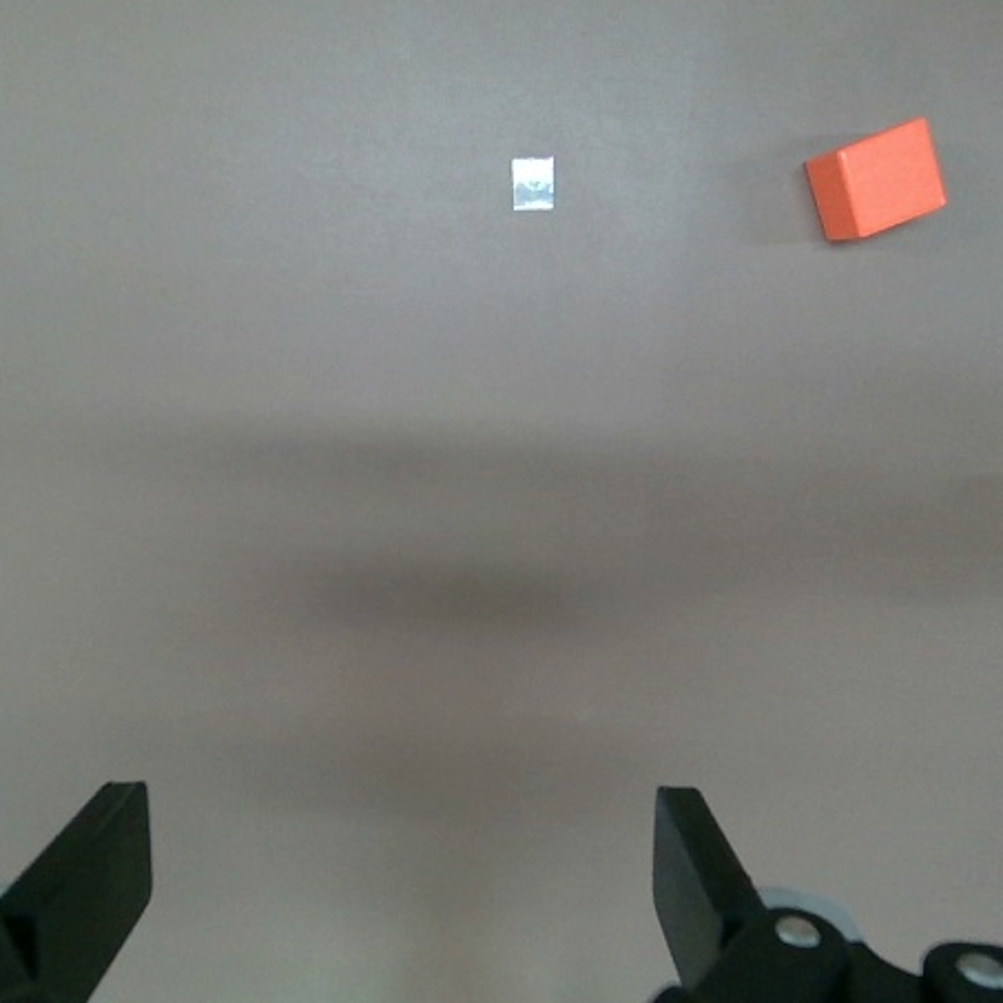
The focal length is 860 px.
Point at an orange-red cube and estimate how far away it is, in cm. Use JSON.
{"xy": [882, 182], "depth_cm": 46.4}
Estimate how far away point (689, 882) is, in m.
0.125
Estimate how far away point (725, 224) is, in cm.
50.9
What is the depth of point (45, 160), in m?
0.507
